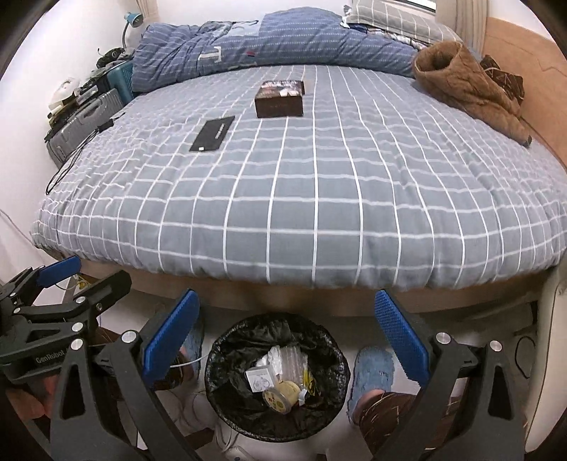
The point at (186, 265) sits 248 mm from the camera.
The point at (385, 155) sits 291 mm from the camera.
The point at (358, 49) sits 653 mm from the camera.
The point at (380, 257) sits 223 mm from the camera.
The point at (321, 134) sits 335 mm from the camera.
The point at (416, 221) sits 226 mm from the camera.
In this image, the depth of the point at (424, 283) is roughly 228 mm.
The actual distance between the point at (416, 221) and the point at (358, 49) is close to 888 mm.
